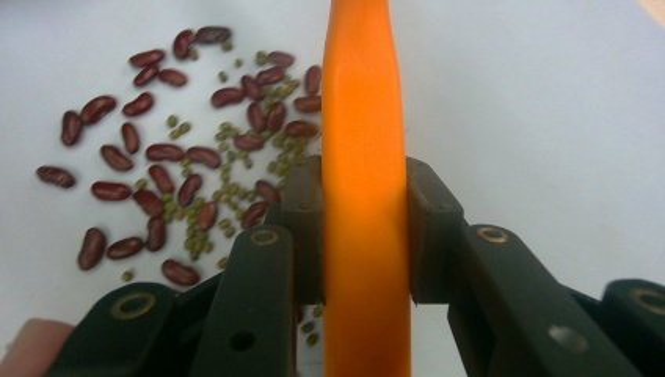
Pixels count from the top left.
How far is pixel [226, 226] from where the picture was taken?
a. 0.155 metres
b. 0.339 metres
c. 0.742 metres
a.
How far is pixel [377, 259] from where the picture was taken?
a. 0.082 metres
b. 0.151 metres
a.
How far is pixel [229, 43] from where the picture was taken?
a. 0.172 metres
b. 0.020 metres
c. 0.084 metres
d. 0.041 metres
a.
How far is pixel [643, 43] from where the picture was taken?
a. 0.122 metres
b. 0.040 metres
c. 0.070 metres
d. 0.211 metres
d.
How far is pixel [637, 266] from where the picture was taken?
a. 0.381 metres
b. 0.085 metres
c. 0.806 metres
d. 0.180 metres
d.
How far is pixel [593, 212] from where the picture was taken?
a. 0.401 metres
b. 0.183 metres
b.
